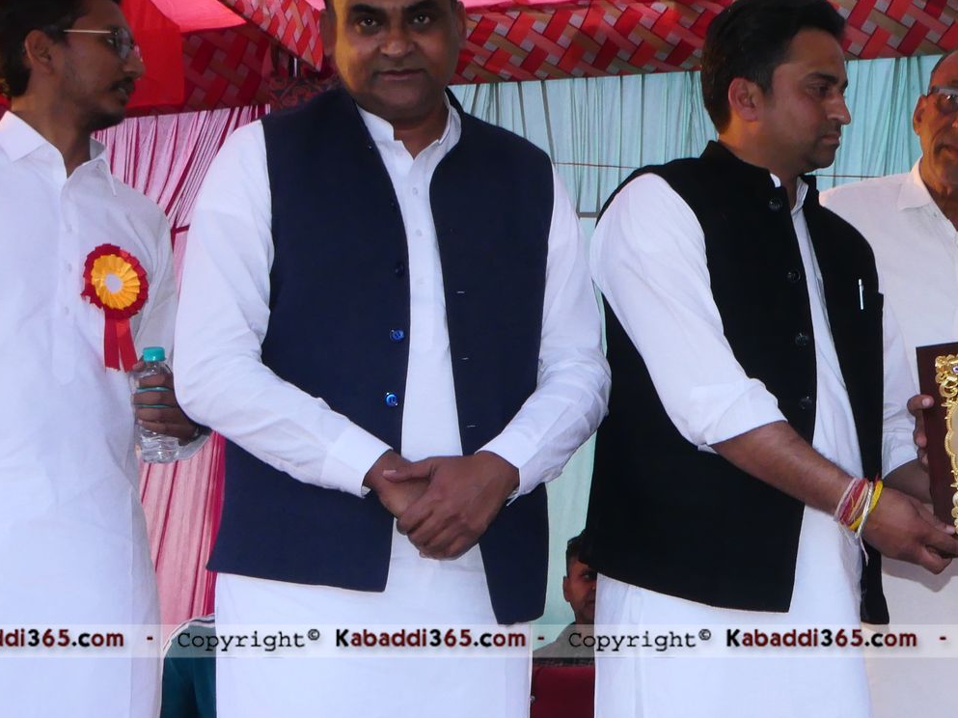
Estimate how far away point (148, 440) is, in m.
2.711
